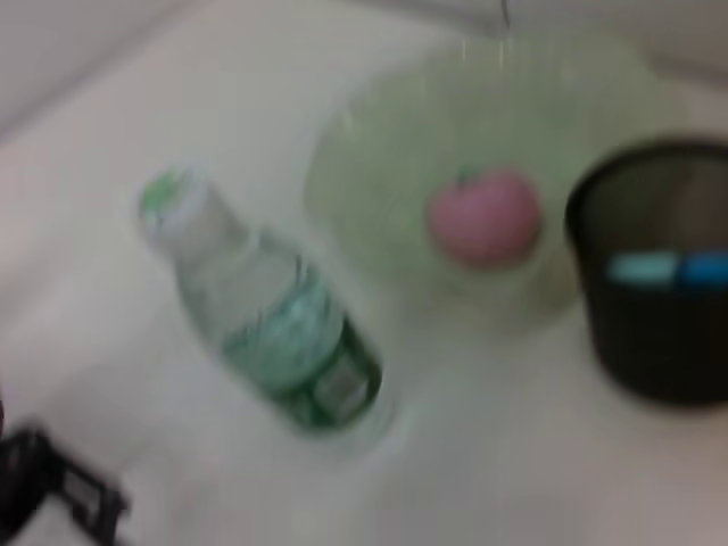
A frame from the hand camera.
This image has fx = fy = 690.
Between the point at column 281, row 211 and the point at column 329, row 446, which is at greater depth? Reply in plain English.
Of the two, the point at column 281, row 211 and the point at column 329, row 446, the farther is the point at column 281, row 211.
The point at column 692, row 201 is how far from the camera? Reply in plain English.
From the lens, the point at column 692, row 201 is about 284 millimeters away.
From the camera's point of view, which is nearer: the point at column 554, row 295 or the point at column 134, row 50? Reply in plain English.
Measured from the camera, the closer of the point at column 554, row 295 and the point at column 134, row 50 is the point at column 554, row 295.
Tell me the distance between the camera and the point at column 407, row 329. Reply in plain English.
The camera sees the point at column 407, row 329 at a depth of 393 millimeters.
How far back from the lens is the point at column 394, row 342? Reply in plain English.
Along the camera's viewing axis, the point at column 394, row 342 is 390 millimeters out.
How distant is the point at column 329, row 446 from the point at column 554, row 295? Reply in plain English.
The 3D distance between the point at column 554, row 295 and the point at column 329, row 446 comes to 146 millimeters.
